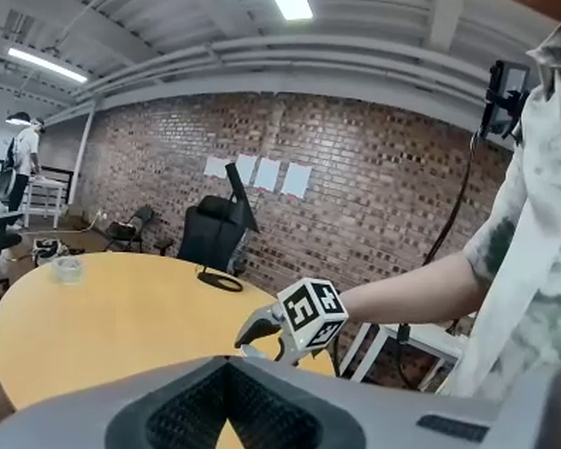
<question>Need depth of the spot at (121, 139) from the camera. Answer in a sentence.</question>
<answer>The camera sees the spot at (121, 139) at a depth of 2726 mm.</answer>
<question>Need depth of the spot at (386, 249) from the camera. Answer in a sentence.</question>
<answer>The camera sees the spot at (386, 249) at a depth of 1723 mm.</answer>
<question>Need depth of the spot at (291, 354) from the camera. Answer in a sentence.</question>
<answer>The camera sees the spot at (291, 354) at a depth of 303 mm.</answer>
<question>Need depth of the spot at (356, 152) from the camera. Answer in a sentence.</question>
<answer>The camera sees the spot at (356, 152) at a depth of 1851 mm.</answer>
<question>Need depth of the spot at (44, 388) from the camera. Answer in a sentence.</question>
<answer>The camera sees the spot at (44, 388) at a depth of 134 mm.</answer>
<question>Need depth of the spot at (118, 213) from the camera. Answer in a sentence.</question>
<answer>The camera sees the spot at (118, 213) at a depth of 2611 mm.</answer>
